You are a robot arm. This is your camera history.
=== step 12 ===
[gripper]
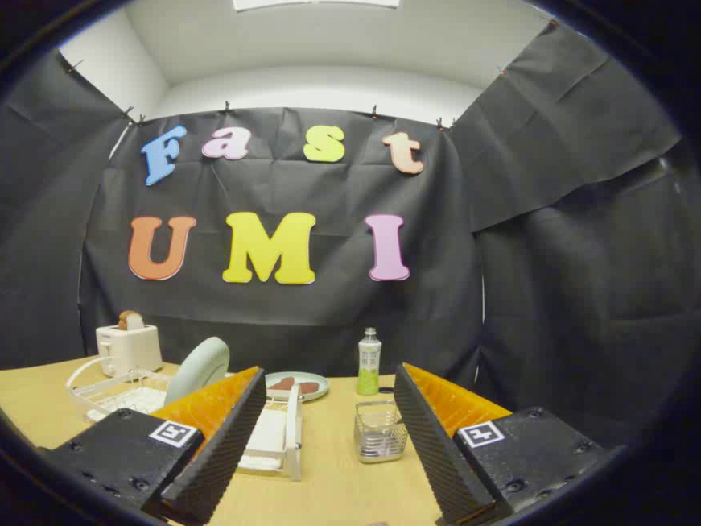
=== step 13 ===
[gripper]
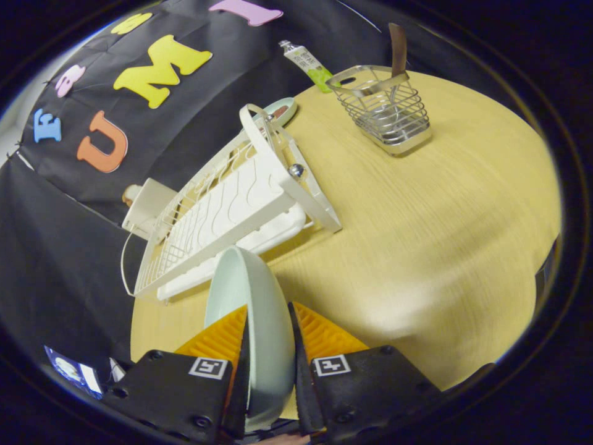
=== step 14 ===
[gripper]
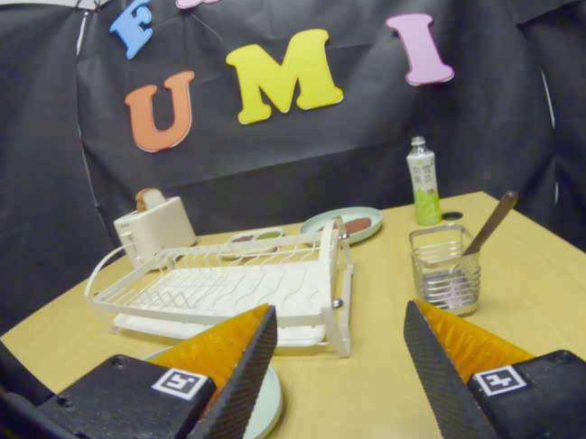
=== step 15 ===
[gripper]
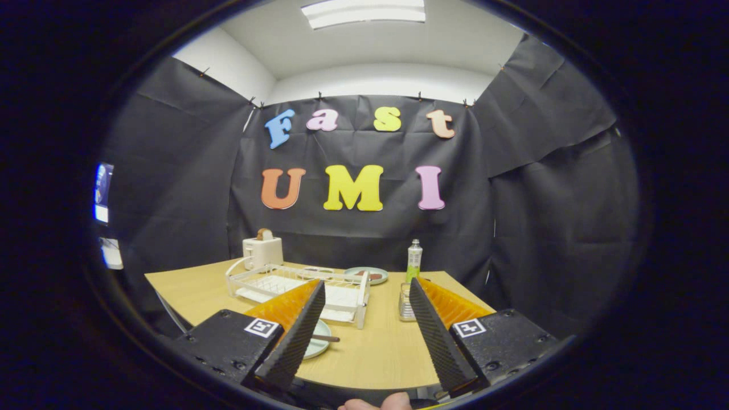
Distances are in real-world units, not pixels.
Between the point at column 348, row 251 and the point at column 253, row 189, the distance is 0.791m.
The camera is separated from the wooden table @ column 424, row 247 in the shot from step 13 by 0.150m.
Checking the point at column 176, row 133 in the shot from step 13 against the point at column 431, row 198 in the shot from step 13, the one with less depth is the point at column 431, row 198 in the shot from step 13.
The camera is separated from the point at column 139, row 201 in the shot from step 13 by 0.471m.
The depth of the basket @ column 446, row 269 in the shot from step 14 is 0.282m.
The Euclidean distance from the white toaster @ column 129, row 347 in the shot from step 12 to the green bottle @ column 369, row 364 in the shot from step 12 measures 0.664m.
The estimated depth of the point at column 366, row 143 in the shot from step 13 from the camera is 0.260m.
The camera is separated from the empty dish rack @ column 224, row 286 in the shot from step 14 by 0.515m.
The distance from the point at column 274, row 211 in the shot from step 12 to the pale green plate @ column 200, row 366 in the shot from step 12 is 0.827m.
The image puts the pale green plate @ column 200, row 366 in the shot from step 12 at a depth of 0.281m.
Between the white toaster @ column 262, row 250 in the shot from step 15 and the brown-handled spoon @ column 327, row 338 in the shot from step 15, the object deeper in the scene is the white toaster.
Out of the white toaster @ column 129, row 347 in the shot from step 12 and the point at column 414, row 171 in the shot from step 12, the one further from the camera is the point at column 414, row 171 in the shot from step 12.
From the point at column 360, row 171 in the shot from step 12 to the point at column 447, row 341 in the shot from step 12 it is 0.950m.
